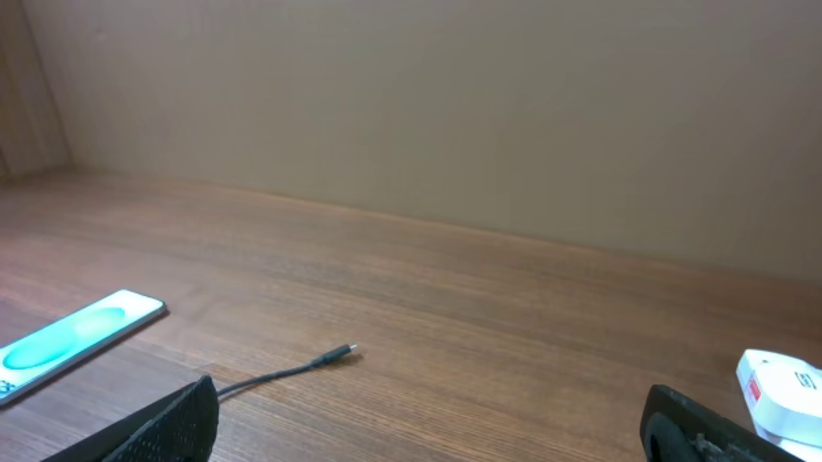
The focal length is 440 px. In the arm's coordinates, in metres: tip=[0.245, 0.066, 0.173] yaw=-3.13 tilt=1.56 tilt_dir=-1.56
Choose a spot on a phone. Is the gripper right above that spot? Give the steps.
Phone: at (75, 341)
Where the gripper would land: below the image
Offset right in the image ≈ -0.303 m
Offset up in the image ≈ 0.233 m
Image right, in the arm's axes = (cos(yaw), sin(yaw)) = (cos(-3.13), sin(-3.13)) = (-1.000, -0.012)
Image up, in the arm's axes = (-sin(yaw), cos(yaw)) = (0.012, -1.000)
Move = offset right · image right + offset up · image up = -0.303 · (-1.000, -0.012) + 0.233 · (0.012, -1.000) = (0.306, -0.229) m
New position = tip + move = (0.245, 0.066) + (0.306, -0.229) = (0.551, -0.163) m
Distance to move = √(0.306² + (-0.229)²) = 0.382 m
Lined up (within 0.02 m)? 0.382 ≥ 0.02, so no
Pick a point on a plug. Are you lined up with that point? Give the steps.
Plug: at (341, 355)
Where the gripper would land: below the image
Offset right in the image ≈ -0.071 m
Offset up in the image ≈ 0.231 m
Image right, in the arm's axes = (cos(yaw), sin(yaw)) = (cos(-3.13), sin(-3.13)) = (-1.000, -0.012)
Image up, in the arm's axes = (-sin(yaw), cos(yaw)) = (0.012, -1.000)
Move = offset right · image right + offset up · image up = -0.071 · (-1.000, -0.012) + 0.231 · (0.012, -1.000) = (0.074, -0.230) m
New position = tip + move = (0.245, 0.066) + (0.074, -0.230) = (0.319, -0.164) m
Distance to move = √(0.074² + (-0.230)²) = 0.242 m
Lined up (within 0.02 m)? 0.242 ≥ 0.02, so no
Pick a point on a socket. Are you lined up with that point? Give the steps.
Socket: at (805, 398)
Where the gripper would land: below the image
Offset right in the image ≈ 0.243 m
Offset up in the image ≈ 0.139 m
Image right, in the arm's axes = (cos(yaw), sin(yaw)) = (cos(-3.13), sin(-3.13)) = (-1.000, -0.012)
Image up, in the arm's axes = (-sin(yaw), cos(yaw)) = (0.012, -1.000)
Move = offset right · image right + offset up · image up = 0.243 · (-1.000, -0.012) + 0.139 · (0.012, -1.000) = (-0.241, -0.142) m
New position = tip + move = (0.245, 0.066) + (-0.241, -0.142) = (0.004, -0.076) m
Distance to move = √((-0.241)² + (-0.142)²) = 0.280 m
Lined up (within 0.02 m)? 0.280 ≥ 0.02, so no
